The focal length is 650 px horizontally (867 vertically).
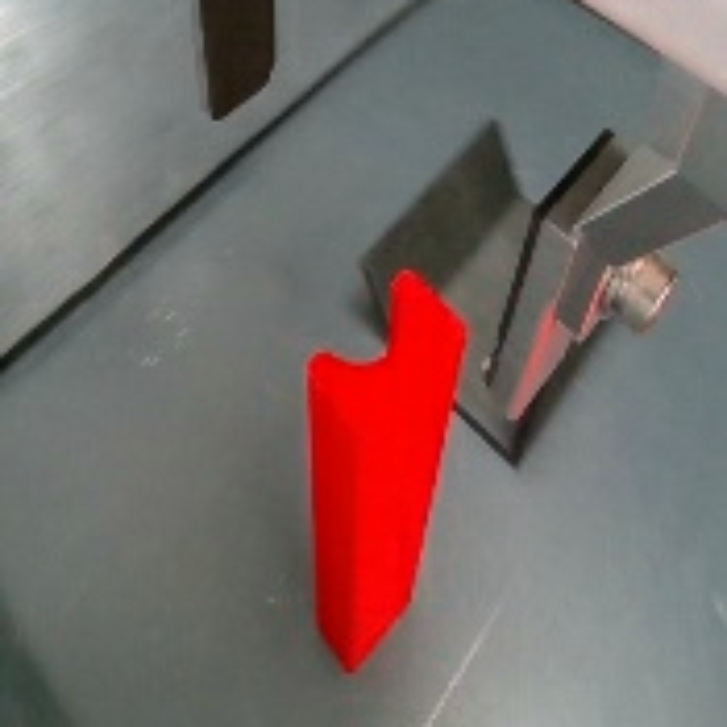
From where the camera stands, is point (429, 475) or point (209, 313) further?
point (209, 313)

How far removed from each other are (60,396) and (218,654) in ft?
0.45

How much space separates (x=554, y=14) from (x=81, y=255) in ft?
1.23

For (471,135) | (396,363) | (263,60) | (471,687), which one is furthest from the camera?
(471,135)

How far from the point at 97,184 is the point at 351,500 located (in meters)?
0.25

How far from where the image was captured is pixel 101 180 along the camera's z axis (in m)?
0.36

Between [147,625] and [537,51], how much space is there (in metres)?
0.40

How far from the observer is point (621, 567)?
0.31 metres

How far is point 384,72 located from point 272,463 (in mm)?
247

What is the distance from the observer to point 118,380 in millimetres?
341

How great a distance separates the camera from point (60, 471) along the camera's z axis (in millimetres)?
316

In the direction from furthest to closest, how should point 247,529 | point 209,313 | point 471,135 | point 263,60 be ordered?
point 471,135 → point 209,313 → point 247,529 → point 263,60

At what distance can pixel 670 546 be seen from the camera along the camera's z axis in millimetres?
316

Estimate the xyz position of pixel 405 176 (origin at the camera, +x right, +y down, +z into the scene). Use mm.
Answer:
(26, -90, 419)

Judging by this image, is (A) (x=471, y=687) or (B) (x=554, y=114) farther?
(B) (x=554, y=114)

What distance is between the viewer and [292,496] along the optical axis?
317 millimetres

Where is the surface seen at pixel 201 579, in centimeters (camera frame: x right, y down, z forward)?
(-7.5, 7.5, 29.7)

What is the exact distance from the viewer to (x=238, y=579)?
0.977 feet

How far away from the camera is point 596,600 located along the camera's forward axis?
303mm

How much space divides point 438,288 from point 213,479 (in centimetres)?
14.5

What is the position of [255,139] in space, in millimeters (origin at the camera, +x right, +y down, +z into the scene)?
(-71, -111, 421)

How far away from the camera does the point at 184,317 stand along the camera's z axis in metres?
0.36

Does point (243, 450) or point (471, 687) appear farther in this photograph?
point (243, 450)
